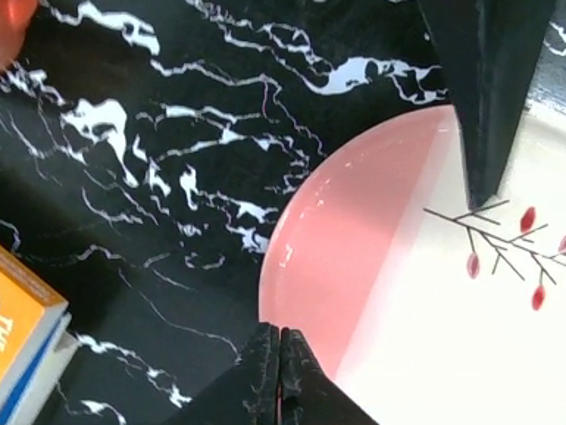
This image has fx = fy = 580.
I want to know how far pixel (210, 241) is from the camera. 32.3 cm
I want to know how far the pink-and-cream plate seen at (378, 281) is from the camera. 29.9 cm
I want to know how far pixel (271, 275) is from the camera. 30.7 cm
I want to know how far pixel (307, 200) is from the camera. 30.2 cm
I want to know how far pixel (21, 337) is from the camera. 28.2 cm
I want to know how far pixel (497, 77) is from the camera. 14.7 cm
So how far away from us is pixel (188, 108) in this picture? 32.2 cm
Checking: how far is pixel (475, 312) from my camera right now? 29.1 cm
